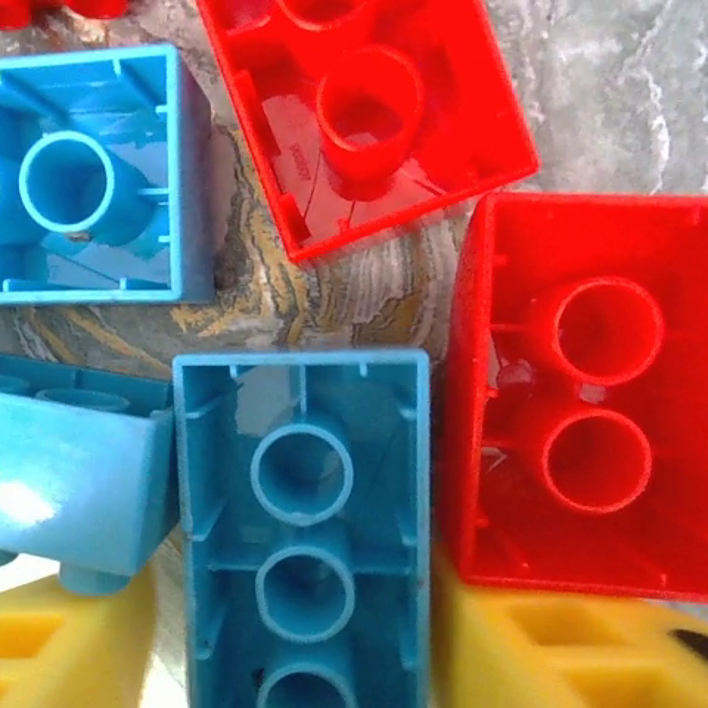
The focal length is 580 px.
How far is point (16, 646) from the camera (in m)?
0.070
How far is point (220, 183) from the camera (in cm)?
9.4
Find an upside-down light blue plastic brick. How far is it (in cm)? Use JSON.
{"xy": [303, 502], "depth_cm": 7.6}
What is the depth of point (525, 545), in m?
0.076
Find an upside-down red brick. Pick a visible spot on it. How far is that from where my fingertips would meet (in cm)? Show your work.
Where the fingertips would meet: at (284, 572), depth: about 9.3 cm
Upside-down red brick: at (601, 428), depth: about 7.3 cm
Forward = object depth - fingertip depth = 7.3 - 9.3 = -2.0 cm
Right of the fingertips: about 4.0 cm
Down from the fingertips: about -2.6 cm
Straight-line distance = sqrt(forward^2 + right^2 + down^2) = sqrt((-2.0)^2 + 4.0^2 + (-2.6)^2) = 5.2 cm
